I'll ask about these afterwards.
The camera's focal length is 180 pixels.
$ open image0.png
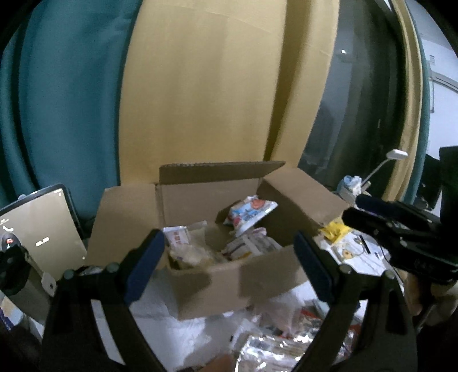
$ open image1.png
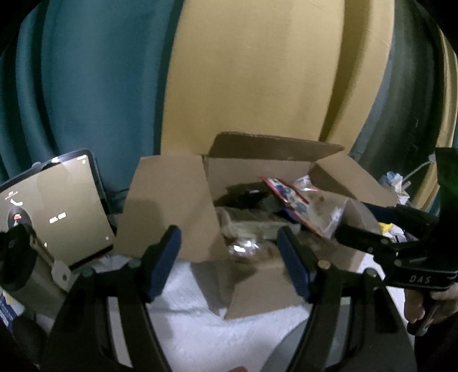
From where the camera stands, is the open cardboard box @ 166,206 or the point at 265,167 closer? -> The open cardboard box @ 166,206.
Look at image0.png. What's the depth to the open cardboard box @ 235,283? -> Approx. 20.6 cm.
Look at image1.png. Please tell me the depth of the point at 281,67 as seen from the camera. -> Approx. 23.2 cm.
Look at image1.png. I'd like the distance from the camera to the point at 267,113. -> Approx. 28.7 cm.
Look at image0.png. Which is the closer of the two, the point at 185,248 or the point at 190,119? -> The point at 185,248.
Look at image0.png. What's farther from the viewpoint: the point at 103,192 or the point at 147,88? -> The point at 103,192.
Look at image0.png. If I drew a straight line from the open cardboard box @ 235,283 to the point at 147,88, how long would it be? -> Approx. 32.1 cm.
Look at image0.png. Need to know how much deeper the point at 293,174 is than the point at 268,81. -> Approx. 11.2 cm.
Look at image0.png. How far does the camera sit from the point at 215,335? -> Approx. 19.7 cm.
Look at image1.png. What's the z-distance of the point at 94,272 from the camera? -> Approx. 6.3 cm.
